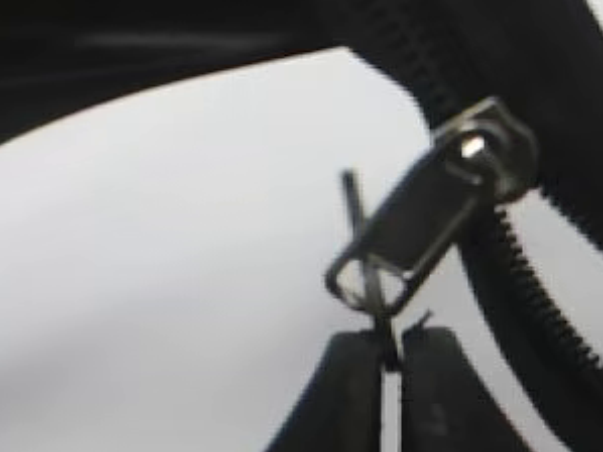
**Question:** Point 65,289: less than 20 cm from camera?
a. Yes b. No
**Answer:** b

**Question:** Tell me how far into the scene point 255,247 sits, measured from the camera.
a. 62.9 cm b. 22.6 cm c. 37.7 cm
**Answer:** c

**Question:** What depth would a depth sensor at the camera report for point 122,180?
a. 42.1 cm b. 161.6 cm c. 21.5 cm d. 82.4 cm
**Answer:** a

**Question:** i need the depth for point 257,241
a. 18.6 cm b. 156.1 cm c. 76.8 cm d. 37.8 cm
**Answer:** d

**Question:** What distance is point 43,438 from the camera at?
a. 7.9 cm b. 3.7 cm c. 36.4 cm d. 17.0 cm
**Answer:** c

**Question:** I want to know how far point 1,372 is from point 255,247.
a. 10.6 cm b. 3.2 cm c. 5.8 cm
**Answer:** a

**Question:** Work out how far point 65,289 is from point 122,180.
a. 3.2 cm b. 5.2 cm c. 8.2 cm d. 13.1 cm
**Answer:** b

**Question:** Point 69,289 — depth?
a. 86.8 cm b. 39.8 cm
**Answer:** b

